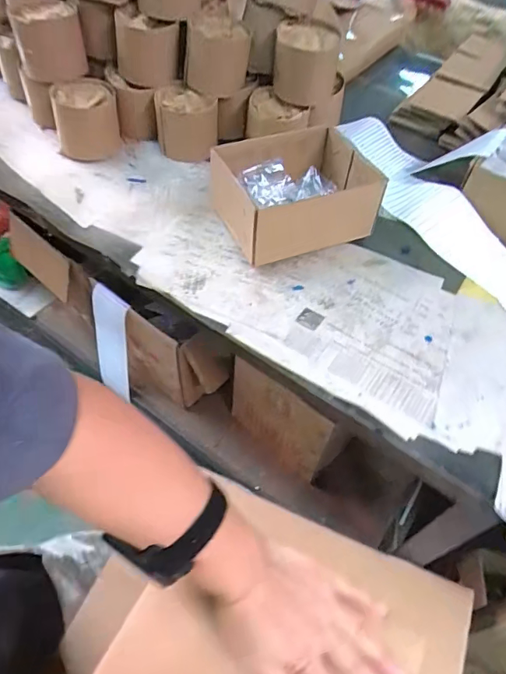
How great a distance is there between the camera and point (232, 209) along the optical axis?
22.74 inches

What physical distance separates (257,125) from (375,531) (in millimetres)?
707

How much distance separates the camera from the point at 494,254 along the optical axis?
0.65 metres

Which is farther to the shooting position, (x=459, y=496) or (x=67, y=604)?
(x=67, y=604)

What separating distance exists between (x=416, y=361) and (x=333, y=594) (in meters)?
0.27

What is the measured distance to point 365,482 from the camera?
2.893 ft

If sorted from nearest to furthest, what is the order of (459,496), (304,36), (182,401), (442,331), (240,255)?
(459,496) < (442,331) < (240,255) < (304,36) < (182,401)

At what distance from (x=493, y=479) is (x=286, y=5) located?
71.8cm

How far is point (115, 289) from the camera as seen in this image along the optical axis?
87.6 centimetres

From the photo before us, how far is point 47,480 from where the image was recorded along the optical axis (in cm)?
27.7

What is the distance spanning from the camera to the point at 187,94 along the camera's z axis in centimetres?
69.2

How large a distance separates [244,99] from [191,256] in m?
0.30

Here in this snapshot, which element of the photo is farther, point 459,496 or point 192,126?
point 192,126

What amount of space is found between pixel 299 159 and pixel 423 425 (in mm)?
408

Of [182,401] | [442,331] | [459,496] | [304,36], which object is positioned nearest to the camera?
[459,496]

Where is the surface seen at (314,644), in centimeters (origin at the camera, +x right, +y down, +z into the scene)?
(4.7, 23.6, 36.8)

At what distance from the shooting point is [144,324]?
82.6 centimetres

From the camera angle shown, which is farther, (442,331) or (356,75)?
(356,75)

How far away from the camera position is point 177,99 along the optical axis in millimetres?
693

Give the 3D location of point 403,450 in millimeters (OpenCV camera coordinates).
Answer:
(153, 115, 486)

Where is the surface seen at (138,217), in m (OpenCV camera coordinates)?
(-0.156, -0.164, 0.657)

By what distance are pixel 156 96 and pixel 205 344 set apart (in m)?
0.38

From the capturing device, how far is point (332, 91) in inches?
29.24
